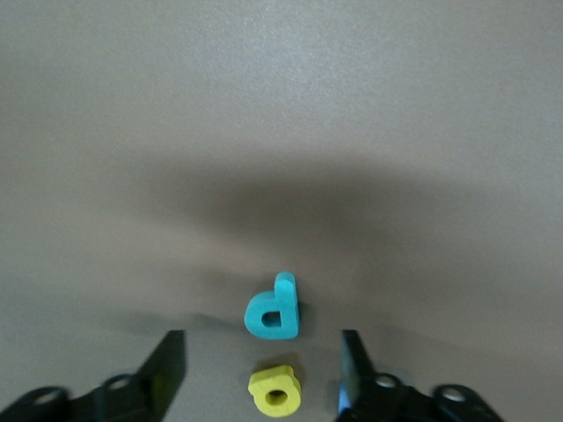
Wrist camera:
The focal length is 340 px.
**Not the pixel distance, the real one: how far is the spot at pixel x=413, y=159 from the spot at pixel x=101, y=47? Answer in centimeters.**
Measured point to point, the spot at pixel x=413, y=159 and the spot at pixel x=101, y=47 are 13.9 centimeters apart.

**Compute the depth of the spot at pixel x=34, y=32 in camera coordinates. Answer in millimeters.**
The spot at pixel x=34, y=32 sits 140 millimeters from the camera.

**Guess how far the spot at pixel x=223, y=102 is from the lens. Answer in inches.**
The range from the camera to the spot at pixel x=223, y=102 is 5.6 inches.

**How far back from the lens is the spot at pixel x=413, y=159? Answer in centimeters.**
In this image, the depth of the spot at pixel x=413, y=159 is roughly 14.5 centimeters.

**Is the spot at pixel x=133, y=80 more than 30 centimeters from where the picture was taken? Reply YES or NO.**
NO.

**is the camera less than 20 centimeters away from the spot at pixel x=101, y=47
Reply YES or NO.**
YES.

